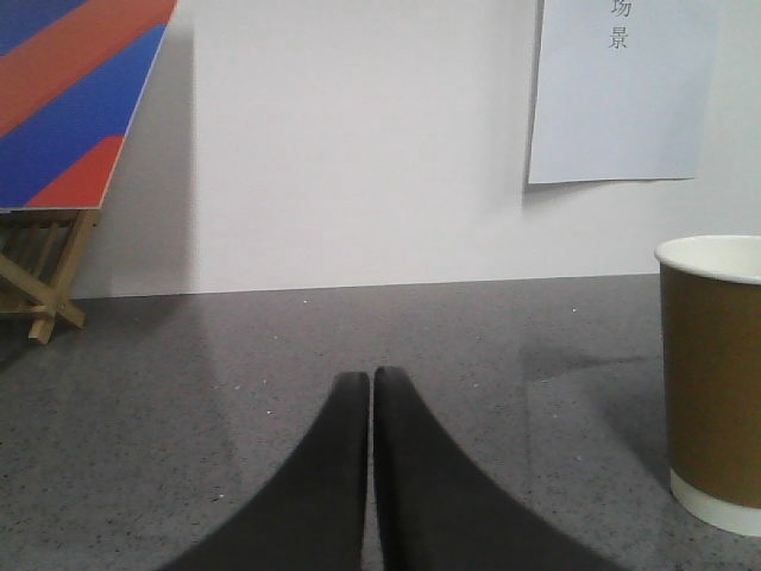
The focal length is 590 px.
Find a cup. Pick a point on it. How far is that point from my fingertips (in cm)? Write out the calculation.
Where the fingertips would meet: pixel (367, 406), depth ~ 12.0 cm
Cup: pixel (709, 273), depth ~ 25.6 cm
Forward = object depth - fingertip depth = 25.6 - 12.0 = 13.6 cm
Right of the fingertips ~ 14.8 cm
Down from the fingertips ~ -2.5 cm
Distance = sqrt(forward**2 + right**2 + down**2) = sqrt(13.6**2 + 14.8**2 + (-2.5)**2) = 20.3 cm
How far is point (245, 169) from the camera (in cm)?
64.6
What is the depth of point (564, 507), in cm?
30.1
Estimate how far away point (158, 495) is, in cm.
32.5
